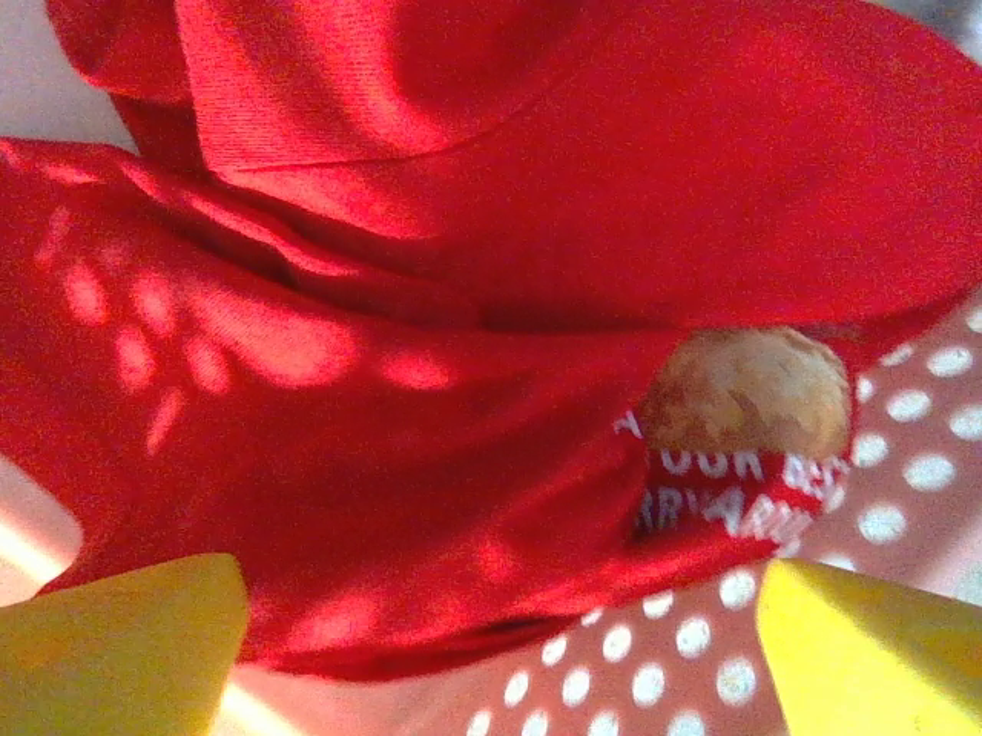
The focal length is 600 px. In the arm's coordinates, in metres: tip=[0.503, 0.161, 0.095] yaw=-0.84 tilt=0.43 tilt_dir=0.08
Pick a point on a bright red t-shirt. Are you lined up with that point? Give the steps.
Bright red t-shirt: at (461, 307)
Going straight down, the gripper lands at: (476, 545)
Error right in the image ≈ -0.001 m
Error up in the image ≈ 0.042 m
Image right, in the arm's axes = (cos(yaw), sin(yaw)) = (cos(-0.84), sin(-0.84)) = (0.667, -0.745)
Image up, in the arm's axes = (-sin(yaw), cos(yaw)) = (0.745, 0.667)
Move = error right · image right + error up · image up = -0.001 · (0.667, -0.745) + 0.042 · (0.745, 0.667) = (0.031, 0.029) m
New position = tip + move = (0.503, 0.161) + (0.031, 0.029) = (0.534, 0.190) m
Length of the move = √(0.031² + 0.029²) = 0.042 m
Lined up (within 0.02 m)? 0.042 ≥ 0.02, so no
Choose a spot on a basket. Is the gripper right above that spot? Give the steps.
Basket: at (907, 506)
Going straight down, the gripper lands at: (476, 545)
Error right in the image ≈ 0.088 m
Error up in the image ≈ 0.001 m
Image right, in the arm's axes = (cos(yaw), sin(yaw)) = (cos(-0.84), sin(-0.84)) = (0.667, -0.745)
Image up, in the arm's axes = (-sin(yaw), cos(yaw)) = (0.745, 0.667)
Move = error right · image right + error up · image up = 0.088 · (0.667, -0.745) + 0.001 · (0.745, 0.667) = (0.059, -0.065) m
New position = tip + move = (0.503, 0.161) + (0.059, -0.065) = (0.562, 0.096) m
Length of the move = √(0.059² + (-0.065)²) = 0.088 m
Lined up (within 0.02 m)? 0.088 ≥ 0.02, so no
